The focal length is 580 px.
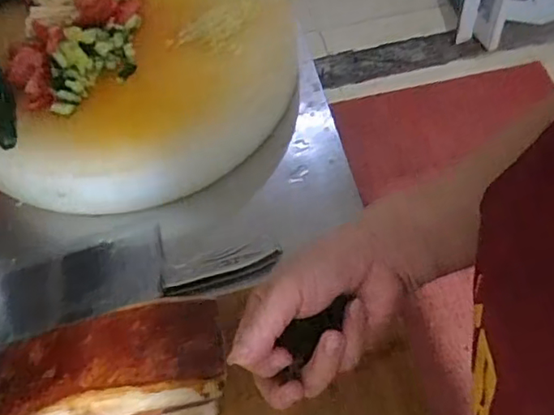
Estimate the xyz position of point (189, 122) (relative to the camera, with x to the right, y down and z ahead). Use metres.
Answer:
(-0.093, -0.090, 0.624)

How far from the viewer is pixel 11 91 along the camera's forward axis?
1.944 ft

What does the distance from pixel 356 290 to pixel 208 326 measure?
0.528 feet

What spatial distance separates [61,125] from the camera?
588 mm

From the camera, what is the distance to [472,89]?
175.2 centimetres

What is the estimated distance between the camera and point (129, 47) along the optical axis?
629mm

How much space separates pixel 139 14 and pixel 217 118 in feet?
0.492

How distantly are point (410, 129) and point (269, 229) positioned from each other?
1.209 metres

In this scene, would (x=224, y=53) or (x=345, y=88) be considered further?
(x=345, y=88)

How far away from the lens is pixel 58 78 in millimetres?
603

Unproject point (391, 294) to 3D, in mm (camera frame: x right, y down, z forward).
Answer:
(70, 53, 352)

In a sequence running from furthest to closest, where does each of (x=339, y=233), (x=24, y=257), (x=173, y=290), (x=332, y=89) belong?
(x=332, y=89), (x=24, y=257), (x=173, y=290), (x=339, y=233)

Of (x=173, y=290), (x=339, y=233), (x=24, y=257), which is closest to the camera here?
(x=339, y=233)

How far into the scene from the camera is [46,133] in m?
0.582

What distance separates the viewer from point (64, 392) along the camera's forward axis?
16.24 inches

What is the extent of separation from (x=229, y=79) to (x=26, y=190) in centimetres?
23.9

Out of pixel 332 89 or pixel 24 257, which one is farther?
pixel 332 89

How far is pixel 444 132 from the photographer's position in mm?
1762

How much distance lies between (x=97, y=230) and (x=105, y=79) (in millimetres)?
160

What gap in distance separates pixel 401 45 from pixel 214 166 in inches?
52.44

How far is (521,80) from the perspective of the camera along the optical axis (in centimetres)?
175.3

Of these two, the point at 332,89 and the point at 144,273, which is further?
the point at 332,89

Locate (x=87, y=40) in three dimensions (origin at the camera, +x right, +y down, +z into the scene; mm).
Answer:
(-198, -175, 616)
